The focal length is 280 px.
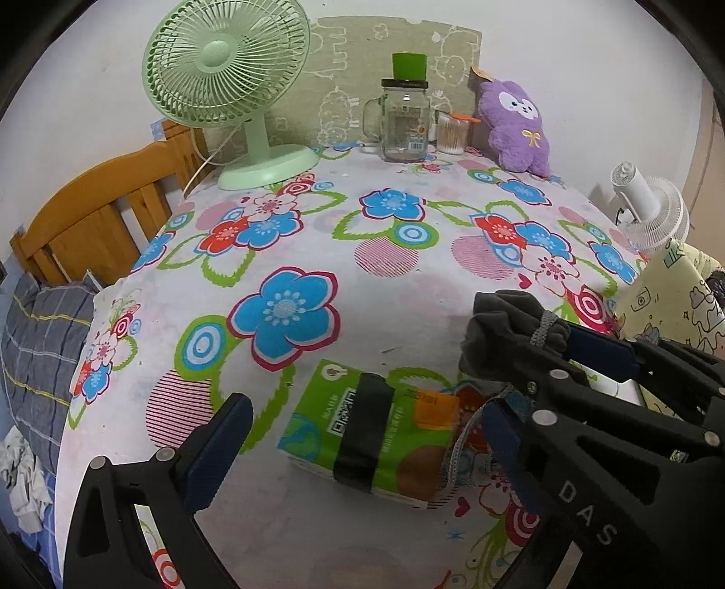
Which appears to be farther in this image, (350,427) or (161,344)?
(161,344)

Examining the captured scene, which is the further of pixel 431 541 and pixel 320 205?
pixel 320 205

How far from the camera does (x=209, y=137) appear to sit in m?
0.421

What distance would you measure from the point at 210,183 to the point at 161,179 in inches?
7.96

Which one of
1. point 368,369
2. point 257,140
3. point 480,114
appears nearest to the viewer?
point 368,369

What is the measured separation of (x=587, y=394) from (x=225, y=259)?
0.922 feet

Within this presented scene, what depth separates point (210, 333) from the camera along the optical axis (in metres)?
0.185

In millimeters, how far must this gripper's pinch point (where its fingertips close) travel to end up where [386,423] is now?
20

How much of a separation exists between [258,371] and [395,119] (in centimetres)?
39.4

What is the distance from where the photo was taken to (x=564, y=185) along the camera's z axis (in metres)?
0.392

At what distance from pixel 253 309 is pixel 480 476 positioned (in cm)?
18.7

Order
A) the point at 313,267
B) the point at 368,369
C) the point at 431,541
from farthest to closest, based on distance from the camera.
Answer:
the point at 313,267
the point at 368,369
the point at 431,541

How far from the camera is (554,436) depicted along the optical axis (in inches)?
1.95

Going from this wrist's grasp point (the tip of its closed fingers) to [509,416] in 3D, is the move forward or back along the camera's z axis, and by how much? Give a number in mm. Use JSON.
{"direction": "back", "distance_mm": 54}

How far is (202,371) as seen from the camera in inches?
6.47

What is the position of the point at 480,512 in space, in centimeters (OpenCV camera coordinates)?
(5.8, 9.9, 10.7)

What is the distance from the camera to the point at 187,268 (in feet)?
0.777

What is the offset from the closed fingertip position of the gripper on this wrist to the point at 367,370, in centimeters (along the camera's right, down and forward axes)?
(0.1, -0.3, 3.4)

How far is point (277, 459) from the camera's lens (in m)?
0.130

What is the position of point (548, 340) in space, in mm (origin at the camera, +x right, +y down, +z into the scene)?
(86, 11, 110)

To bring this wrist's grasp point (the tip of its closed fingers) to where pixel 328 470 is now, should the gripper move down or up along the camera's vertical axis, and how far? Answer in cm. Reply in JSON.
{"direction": "down", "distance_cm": 3.2}

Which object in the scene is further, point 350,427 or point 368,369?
point 368,369

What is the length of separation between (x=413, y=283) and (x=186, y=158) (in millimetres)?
525

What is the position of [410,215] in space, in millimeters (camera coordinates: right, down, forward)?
(47, -107, 280)

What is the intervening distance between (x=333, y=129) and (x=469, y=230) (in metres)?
0.386

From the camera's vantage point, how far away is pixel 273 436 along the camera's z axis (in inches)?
5.43

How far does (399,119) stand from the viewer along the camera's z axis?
1.125ft
